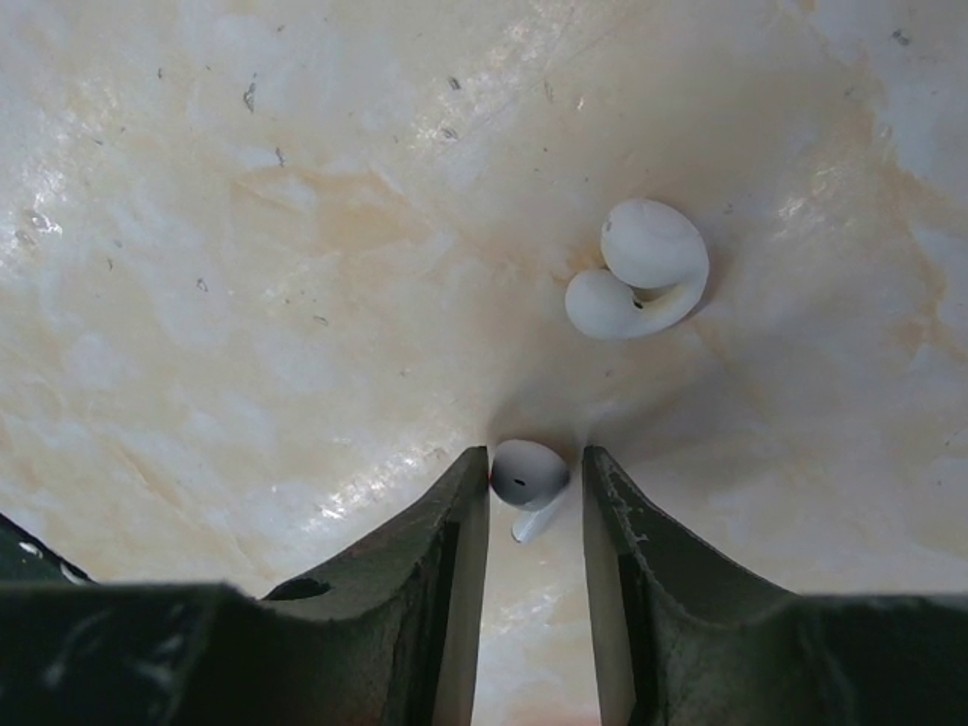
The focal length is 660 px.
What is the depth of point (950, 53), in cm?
9.7
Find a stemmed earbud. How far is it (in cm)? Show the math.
Position in the image: (525, 477)
Opposite edges: (500, 498), (568, 469)
Apparent size = √((568 - 500)² + (498 - 469)²) = 74 px
True size ≈ 1.7 cm
Depth = focal length × true size / apparent size = 660 × 1.7 / 74 = 15.2 cm
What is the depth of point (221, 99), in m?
0.12
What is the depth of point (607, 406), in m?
0.14
